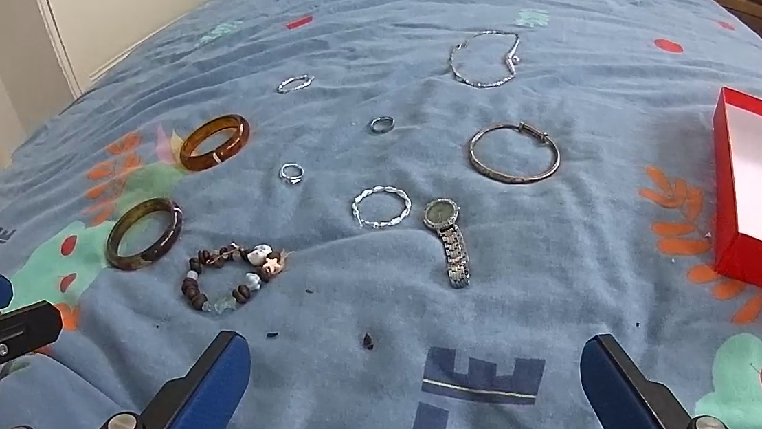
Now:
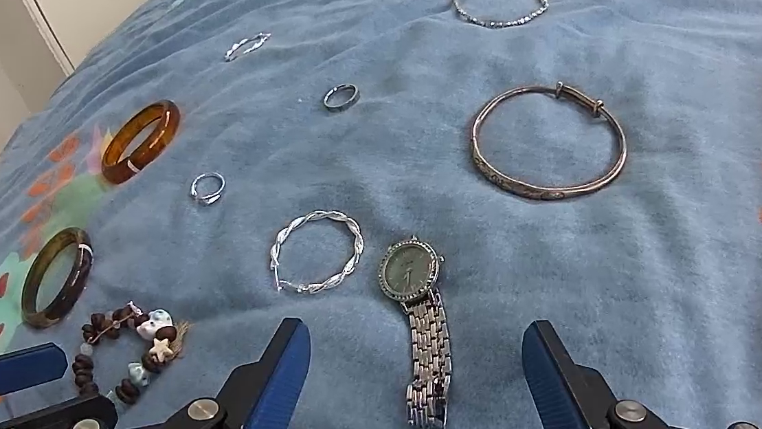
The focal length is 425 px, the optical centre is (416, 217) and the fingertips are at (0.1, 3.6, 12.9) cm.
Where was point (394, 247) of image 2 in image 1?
[432, 202]
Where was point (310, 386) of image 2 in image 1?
[387, 269]
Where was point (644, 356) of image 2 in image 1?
[569, 246]
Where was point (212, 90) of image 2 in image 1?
[274, 111]
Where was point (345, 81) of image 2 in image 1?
[384, 114]
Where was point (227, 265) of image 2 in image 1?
[319, 215]
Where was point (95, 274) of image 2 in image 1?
[190, 228]
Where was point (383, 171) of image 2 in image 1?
[416, 166]
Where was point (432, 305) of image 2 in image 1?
[454, 230]
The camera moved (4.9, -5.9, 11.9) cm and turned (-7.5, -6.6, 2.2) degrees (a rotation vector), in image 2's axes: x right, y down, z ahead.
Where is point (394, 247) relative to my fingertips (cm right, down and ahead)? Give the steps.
Match in image 1: (432, 202)
Lens distortion: small
Without the rotation = (432, 202) rotated by (7.5, 6.6, -2.2) degrees = (480, 144)
Parallax in y = 144 - 247 = -103 px
Pixels from centre = 144 - 217 = -73 px
Depth = (focal length * move down - pixels from centre * move ahead) / parallax = (425 * (-5.9) - (-73) * 11.9) / (-103) = (-2507.5 - (-868.7)) / (-103) = -1638.8 / (-103) = 15.9 cm
Right of the camera = (x - centre x) * depth / focal length = (394 - 416) * 15.9 / 425 = -0.8 cm
Down from the camera = (y - centre y) * depth / focal length = (247 - 217) * 15.9 / 425 = 1.1 cm
Offset = (right, down, depth) - fingertips = (-0.8, 1.1, 15.9) - (0.1, 3.6, 12.9) = (-0.9, -2.5, 3.0) cm
Would the fingertips close on that exact spot? no
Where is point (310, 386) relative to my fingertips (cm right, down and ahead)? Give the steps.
Match in image 1: (387, 269)
Lens distortion: significant, but it mostly cancels in the depth
Without the rotation = (387, 269) rotated by (7.5, 6.6, -2.2) degrees = (437, 213)
Parallax in y = 213 - 386 = -173 px
Pixels from centre = 213 - 217 = -4 px
Depth = (focal length * move down - pixels from centre * move ahead) / parallax = (425 * (-5.9) - (-4) * 11.9) / (-173) = (-2507.5 - (-47.6)) / (-173) = -2459.9 / (-173) = 14.2 cm
Right of the camera ~ -3.8 cm
Down from the camera ~ 6.1 cm
Offset = (right, down, depth) - fingertips = (-3.8, 6.1, 14.2) - (0.1, 3.6, 12.9) = (-3.9, 2.5, 1.3) cm
Would the fingertips close on that exact spot? no
